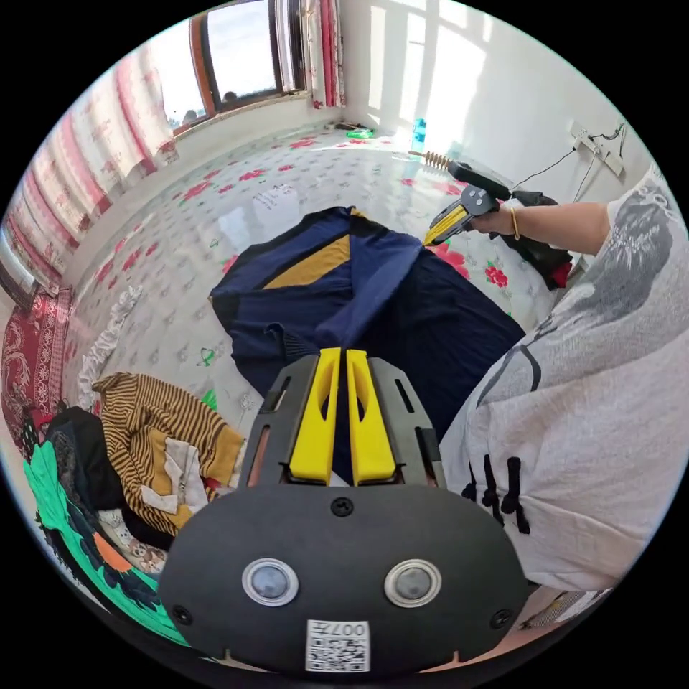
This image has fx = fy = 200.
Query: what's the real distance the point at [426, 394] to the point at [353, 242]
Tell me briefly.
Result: approx 14.6 inches
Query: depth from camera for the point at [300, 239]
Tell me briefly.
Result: It's about 18.2 inches away.
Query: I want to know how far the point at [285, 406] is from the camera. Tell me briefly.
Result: Around 3.2 inches.
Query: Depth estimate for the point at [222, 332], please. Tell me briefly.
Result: Roughly 14.8 inches.
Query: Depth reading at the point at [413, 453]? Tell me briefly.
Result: Maybe 2.5 inches.
